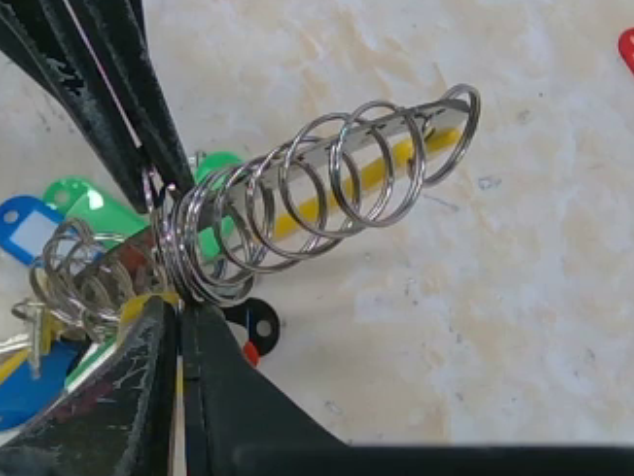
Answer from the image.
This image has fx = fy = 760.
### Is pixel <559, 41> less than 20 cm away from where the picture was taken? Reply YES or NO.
NO.

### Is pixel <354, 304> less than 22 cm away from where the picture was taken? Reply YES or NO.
NO.

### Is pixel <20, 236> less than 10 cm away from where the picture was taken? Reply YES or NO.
NO.

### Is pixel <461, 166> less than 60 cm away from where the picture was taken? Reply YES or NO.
YES.

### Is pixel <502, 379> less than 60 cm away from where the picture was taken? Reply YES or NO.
YES.

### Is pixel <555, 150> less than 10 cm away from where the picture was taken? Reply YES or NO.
NO.

